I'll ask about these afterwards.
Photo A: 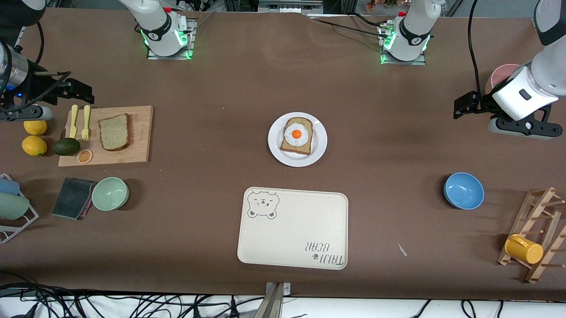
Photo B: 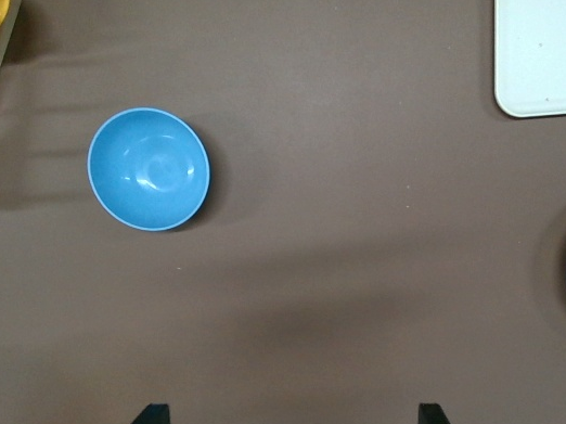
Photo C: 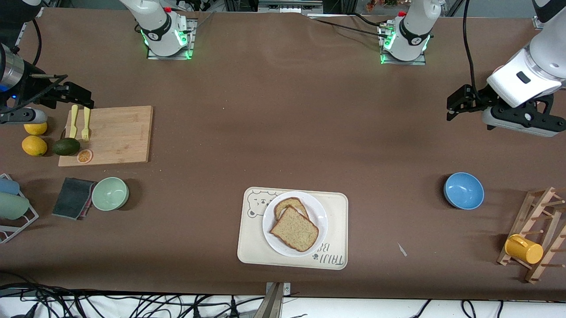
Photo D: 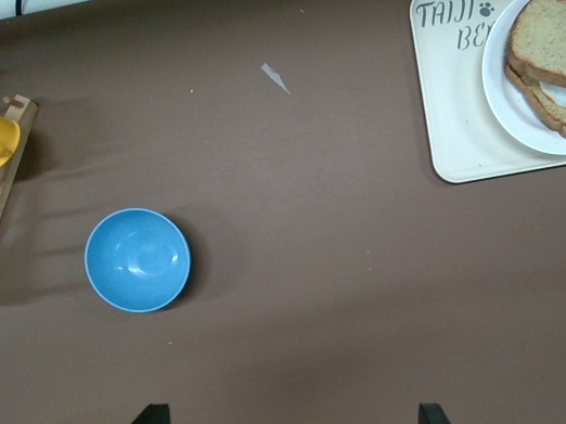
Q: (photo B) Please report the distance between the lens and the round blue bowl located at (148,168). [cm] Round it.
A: roughly 51 centimeters
